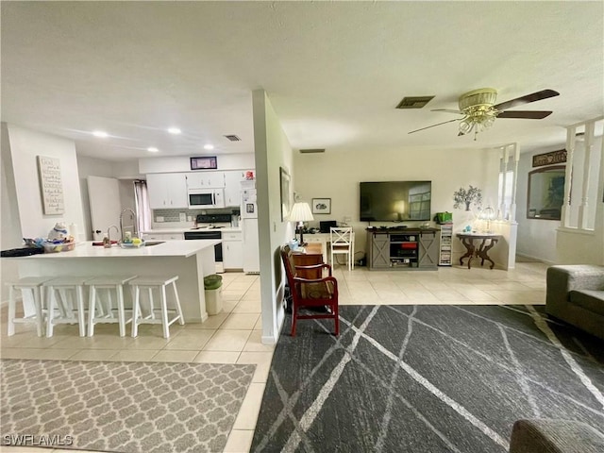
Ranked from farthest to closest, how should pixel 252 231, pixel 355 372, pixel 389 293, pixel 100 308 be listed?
pixel 252 231
pixel 389 293
pixel 100 308
pixel 355 372

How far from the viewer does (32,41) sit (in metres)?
1.54

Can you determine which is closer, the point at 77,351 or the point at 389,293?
the point at 77,351

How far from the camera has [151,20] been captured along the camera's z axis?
1375mm

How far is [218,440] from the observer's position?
1486 millimetres

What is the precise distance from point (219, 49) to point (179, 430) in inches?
98.1

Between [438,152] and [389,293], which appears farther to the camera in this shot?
[438,152]

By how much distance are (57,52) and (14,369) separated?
2617mm

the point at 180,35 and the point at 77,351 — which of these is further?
the point at 77,351

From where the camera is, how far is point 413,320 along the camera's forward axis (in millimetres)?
2875

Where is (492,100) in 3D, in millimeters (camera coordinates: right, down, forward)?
(1815, -1202, 2344)

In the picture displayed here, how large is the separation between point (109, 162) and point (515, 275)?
8.61 metres

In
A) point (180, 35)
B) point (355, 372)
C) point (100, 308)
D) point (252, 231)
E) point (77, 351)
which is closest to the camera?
point (180, 35)

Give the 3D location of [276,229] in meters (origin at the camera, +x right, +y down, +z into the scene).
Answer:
(-0.29, 0.04, 2.76)

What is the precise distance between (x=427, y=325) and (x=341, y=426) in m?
1.69

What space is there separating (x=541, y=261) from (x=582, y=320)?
3583 mm

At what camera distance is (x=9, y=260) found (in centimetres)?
344

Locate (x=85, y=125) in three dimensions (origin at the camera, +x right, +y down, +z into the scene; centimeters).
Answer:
(-280, -130, 317)

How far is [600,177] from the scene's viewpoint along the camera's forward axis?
10.5 ft

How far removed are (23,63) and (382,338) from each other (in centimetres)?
376

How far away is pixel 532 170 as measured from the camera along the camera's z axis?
538 cm

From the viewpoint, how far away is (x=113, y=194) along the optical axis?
17.6 feet

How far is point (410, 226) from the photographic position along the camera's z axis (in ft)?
17.7
